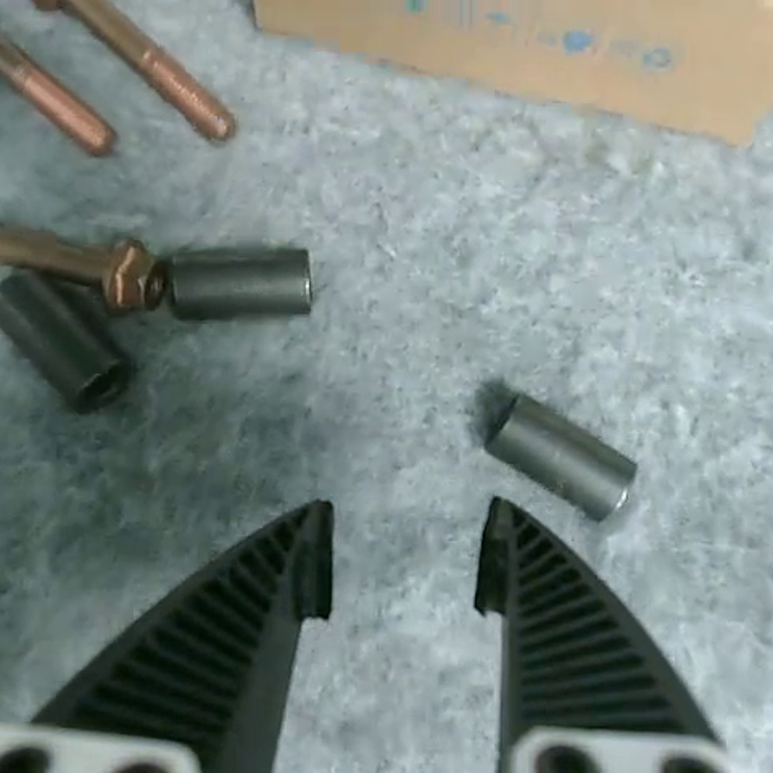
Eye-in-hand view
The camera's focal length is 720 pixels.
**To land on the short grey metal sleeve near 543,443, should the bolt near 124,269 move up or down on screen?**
Down

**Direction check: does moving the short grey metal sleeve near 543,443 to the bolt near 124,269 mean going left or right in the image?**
Left

